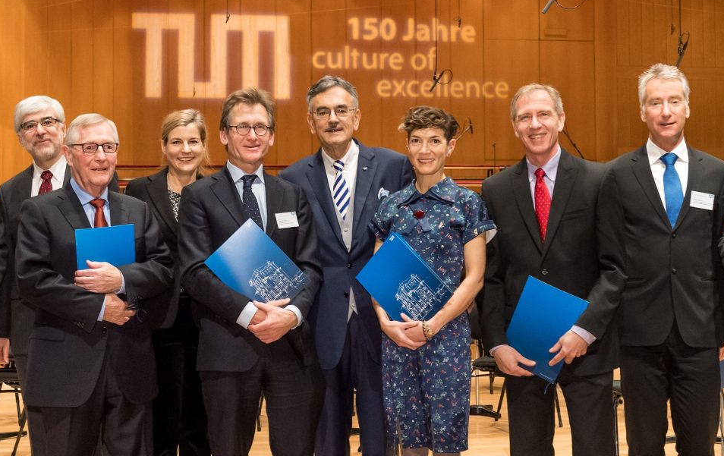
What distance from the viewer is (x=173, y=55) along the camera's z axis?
982cm

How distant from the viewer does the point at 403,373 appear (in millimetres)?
2567

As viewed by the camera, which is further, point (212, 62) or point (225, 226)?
point (212, 62)

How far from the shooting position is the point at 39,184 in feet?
10.3

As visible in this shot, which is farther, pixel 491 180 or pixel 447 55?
pixel 447 55

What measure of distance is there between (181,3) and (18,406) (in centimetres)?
670

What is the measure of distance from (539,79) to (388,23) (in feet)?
7.71

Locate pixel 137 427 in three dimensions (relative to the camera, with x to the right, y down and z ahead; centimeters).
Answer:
(-77, 68, 248)

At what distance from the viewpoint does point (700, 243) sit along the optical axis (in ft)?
8.66

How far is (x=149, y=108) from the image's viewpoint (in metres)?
9.82

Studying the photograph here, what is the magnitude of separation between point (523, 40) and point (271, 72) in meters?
3.67

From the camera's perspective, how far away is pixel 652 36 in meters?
10.5

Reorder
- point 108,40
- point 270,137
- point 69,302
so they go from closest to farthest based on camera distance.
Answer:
point 69,302 < point 270,137 < point 108,40

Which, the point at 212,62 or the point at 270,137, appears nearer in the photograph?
the point at 270,137

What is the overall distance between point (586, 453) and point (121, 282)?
1669 millimetres

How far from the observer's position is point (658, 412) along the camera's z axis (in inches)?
104

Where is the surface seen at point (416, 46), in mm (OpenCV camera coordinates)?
(772, -2580, 10320)

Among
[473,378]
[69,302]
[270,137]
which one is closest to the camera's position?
[69,302]

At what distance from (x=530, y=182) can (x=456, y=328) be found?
0.60 meters

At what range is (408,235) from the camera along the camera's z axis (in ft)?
8.56

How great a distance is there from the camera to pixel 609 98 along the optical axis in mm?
10573

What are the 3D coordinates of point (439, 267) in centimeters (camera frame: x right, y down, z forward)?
(28, 14, 260)

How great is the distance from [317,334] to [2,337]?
132cm
